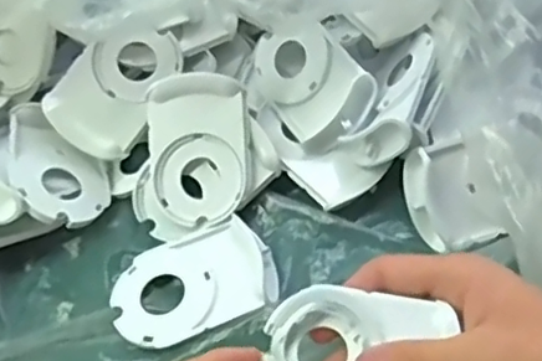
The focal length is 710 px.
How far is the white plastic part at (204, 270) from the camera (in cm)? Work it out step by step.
Edge pixels: (113, 325), (272, 256)
True size ≈ 9.1 cm
Size in the image = √((272 − 113)² + (325 − 256)²) = 173 px
Depth = focal length × true size ÷ size in the image = 710 × 9.1 ÷ 173 = 37.3 cm
